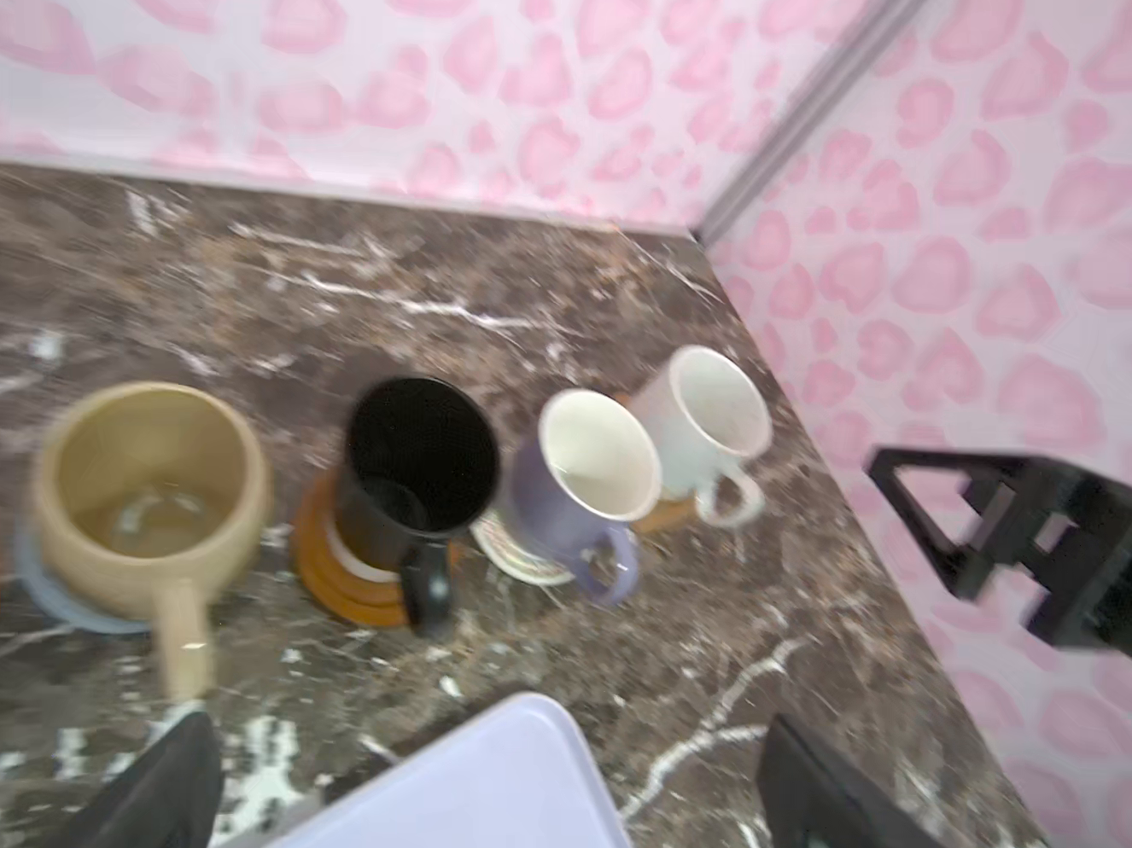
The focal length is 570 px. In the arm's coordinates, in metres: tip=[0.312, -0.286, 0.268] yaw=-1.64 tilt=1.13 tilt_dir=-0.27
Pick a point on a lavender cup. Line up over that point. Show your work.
Lavender cup: at (583, 513)
Where the gripper would land: (278, 827)
Gap right in the image: about 0.137 m
Gap up in the image: about 0.144 m
Image right, in the arm's axes = (cos(yaw), sin(yaw)) = (cos(-1.64), sin(-1.64)) = (-0.069, -0.998)
Image up, in the arm's axes = (-sin(yaw), cos(yaw)) = (0.998, -0.069)
Move = gap right * image right + gap up * image up = 0.137 * (-0.069, -0.998) + 0.144 * (0.998, -0.069) = (0.134, -0.147) m
New position = tip + move = (0.312, -0.286) + (0.134, -0.147) = (0.446, -0.433) m
Distance to move = sqrt(0.134^2 + (-0.147)^2) = 0.199 m
Lined up already (within 0.02 m)? 0.199 >= 0.02, so no
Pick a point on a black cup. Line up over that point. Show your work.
Black cup: at (417, 480)
Where the gripper would land: (278, 827)
Gap right in the image: about 0.050 m
Gap up in the image: about 0.176 m
Image right, in the arm's axes = (cos(yaw), sin(yaw)) = (cos(-1.64), sin(-1.64)) = (-0.069, -0.998)
Image up, in the arm's axes = (-sin(yaw), cos(yaw)) = (0.998, -0.069)
Move = gap right * image right + gap up * image up = 0.050 * (-0.069, -0.998) + 0.176 * (0.998, -0.069) = (0.172, -0.062) m
New position = tip + move = (0.312, -0.286) + (0.172, -0.062) = (0.484, -0.348) m
Distance to move = sqrt(0.172^2 + (-0.062)^2) = 0.183 m
Lined up already (within 0.02 m)? 0.183 >= 0.02, so no
